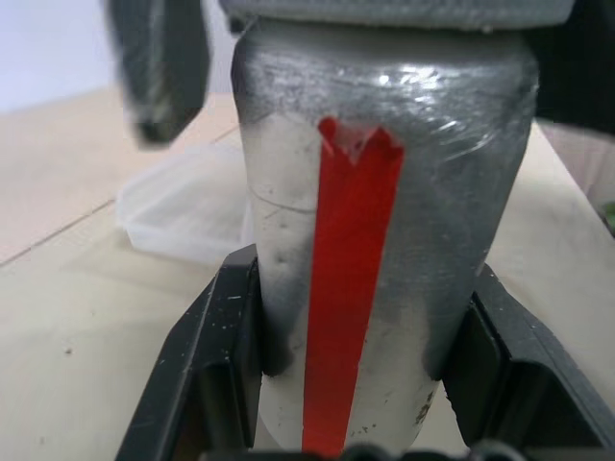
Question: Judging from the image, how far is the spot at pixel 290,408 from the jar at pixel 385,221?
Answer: ~5 centimetres

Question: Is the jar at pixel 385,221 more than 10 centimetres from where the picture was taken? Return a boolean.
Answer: False

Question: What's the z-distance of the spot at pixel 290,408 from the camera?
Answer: Close to 8 centimetres.

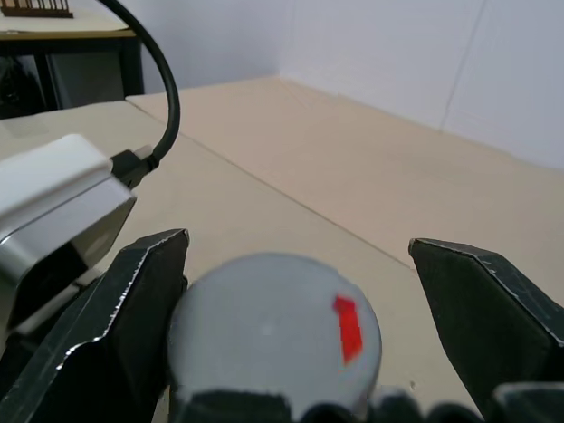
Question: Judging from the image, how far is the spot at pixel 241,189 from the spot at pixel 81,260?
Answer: ~28 centimetres

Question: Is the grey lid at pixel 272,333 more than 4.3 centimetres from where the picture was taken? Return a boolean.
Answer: True

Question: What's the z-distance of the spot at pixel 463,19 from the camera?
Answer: Close to 57 centimetres.

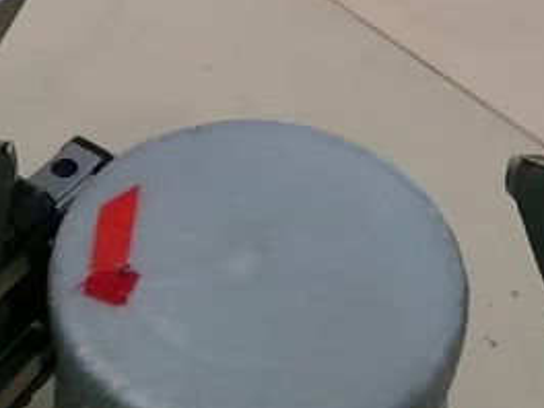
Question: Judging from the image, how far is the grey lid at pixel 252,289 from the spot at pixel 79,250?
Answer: ~2 centimetres

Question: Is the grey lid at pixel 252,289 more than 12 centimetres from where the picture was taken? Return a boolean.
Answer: False

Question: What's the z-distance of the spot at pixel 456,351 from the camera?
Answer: Close to 10 centimetres.

